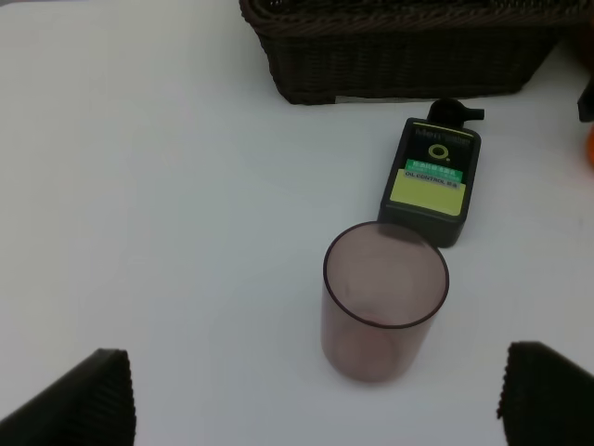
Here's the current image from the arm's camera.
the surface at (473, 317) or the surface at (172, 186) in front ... The surface at (473, 317)
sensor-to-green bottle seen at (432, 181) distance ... 433 mm
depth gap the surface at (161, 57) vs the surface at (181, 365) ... 189 mm
